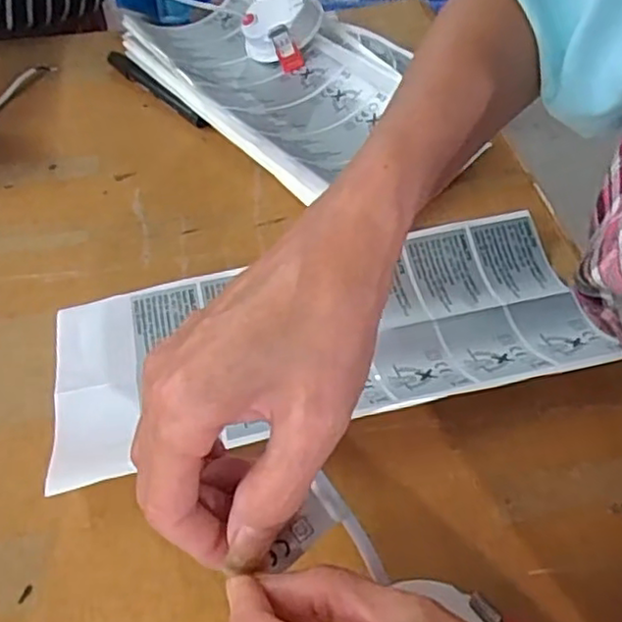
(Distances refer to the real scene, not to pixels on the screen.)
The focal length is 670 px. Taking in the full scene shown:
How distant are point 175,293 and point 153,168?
0.139 m

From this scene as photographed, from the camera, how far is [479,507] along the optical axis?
0.324 metres

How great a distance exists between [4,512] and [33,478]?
0.063 feet

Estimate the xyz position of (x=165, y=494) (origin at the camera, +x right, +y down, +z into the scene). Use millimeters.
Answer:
(-47, 59, 220)

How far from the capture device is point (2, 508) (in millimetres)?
317

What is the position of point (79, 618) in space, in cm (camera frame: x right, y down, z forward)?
(-9.7, 12.8, 28.9)

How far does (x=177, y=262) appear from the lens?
42.3 centimetres

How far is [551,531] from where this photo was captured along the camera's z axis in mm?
314

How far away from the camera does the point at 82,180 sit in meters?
0.475

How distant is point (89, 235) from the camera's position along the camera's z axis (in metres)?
0.440

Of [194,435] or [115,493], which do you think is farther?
[115,493]

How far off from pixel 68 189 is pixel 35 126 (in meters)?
0.086

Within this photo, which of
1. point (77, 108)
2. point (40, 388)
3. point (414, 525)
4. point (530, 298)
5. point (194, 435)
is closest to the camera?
point (194, 435)

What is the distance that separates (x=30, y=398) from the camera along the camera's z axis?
0.352 meters

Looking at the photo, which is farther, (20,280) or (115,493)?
(20,280)

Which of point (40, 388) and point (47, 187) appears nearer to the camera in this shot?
point (40, 388)

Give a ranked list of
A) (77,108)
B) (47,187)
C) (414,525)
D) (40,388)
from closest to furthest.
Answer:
(414,525) < (40,388) < (47,187) < (77,108)

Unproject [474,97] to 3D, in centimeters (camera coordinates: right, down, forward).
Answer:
(6.9, -9.0, 27.9)

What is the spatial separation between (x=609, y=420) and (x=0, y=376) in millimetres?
319

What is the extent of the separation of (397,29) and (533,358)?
1.399 ft

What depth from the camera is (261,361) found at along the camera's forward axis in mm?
210

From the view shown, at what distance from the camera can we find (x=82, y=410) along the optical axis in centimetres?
34.4

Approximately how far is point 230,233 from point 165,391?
243 millimetres
